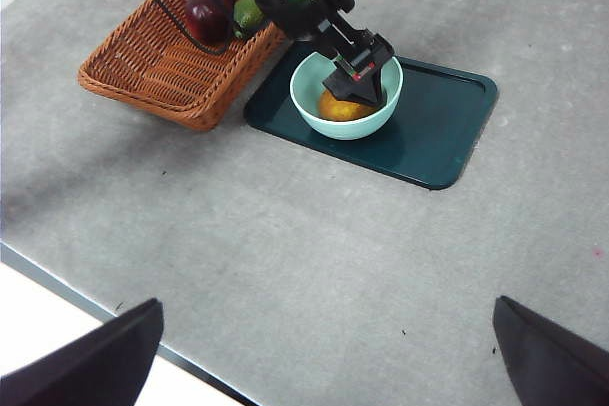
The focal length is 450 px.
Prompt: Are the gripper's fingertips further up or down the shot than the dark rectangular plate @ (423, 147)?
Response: down

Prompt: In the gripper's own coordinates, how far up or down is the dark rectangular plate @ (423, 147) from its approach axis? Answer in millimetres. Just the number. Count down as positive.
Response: 47

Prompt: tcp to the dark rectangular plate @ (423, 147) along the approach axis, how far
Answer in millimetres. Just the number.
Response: 370

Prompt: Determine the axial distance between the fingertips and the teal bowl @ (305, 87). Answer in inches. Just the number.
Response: 16

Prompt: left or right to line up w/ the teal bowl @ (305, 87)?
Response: left

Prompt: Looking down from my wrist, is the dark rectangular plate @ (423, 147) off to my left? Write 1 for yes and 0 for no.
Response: 0

